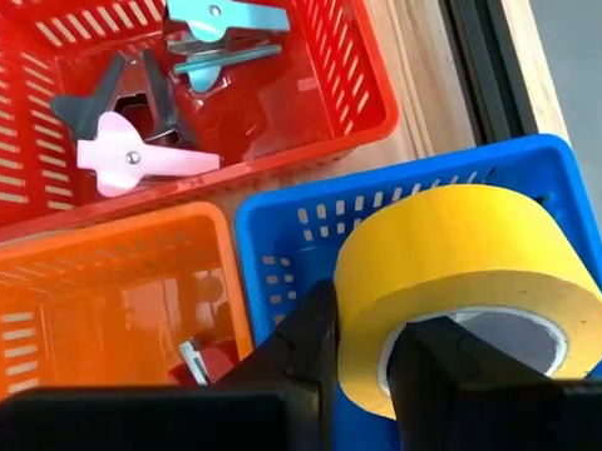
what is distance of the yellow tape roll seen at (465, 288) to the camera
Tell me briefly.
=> The yellow tape roll seen at (465, 288) has a depth from the camera of 71 mm.
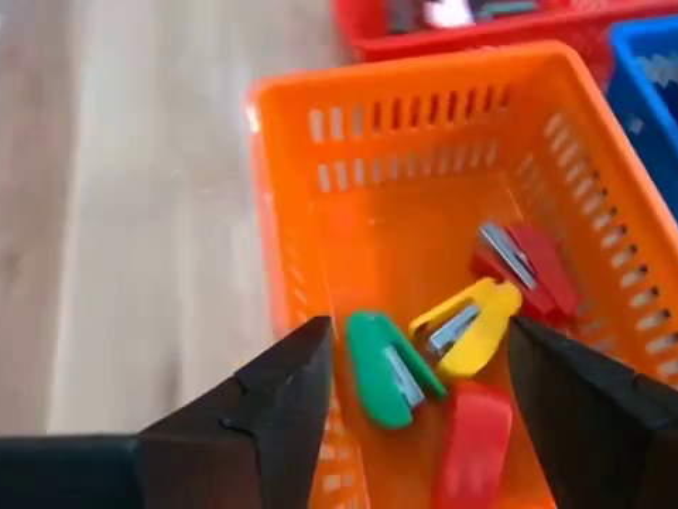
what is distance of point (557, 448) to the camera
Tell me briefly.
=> Point (557, 448) has a depth from the camera of 78 mm.
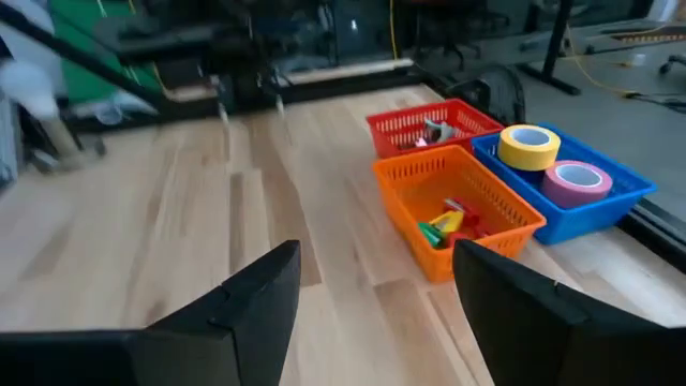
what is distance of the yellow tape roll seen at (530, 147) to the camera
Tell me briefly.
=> The yellow tape roll seen at (530, 147) has a depth from the camera of 367 mm.
